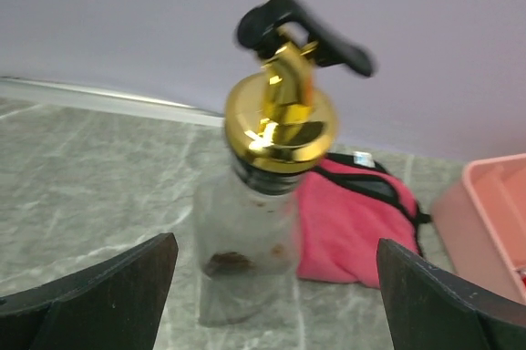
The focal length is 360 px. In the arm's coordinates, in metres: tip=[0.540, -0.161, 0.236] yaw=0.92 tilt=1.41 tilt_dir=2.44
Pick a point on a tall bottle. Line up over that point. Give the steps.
Tall bottle: at (280, 118)
Spot straight below the gripper: (224, 332)
Error right in the picture ≈ -0.013 m (measured parallel to the ground, though from here the point appears right of the landing spot)
Error up in the picture ≈ 0.012 m
Picture right, in the arm's axes = (cos(yaw), sin(yaw)) = (cos(0.92), sin(0.92)) = (0.606, 0.796)
Picture up, in the arm's axes = (-sin(yaw), cos(yaw)) = (-0.796, 0.606)
Move = error right × picture right + error up × picture up = -0.013 × (0.606, 0.796) + 0.012 × (-0.796, 0.606) = (-0.017, -0.003) m
New position = tip + move = (0.540, -0.161) + (-0.017, -0.003) = (0.523, -0.164) m
Distance to move = √((-0.017)² + (-0.003)²) = 0.017 m
Lined up before the move (within 0.02 m)? 0.017 < 0.02, so yes
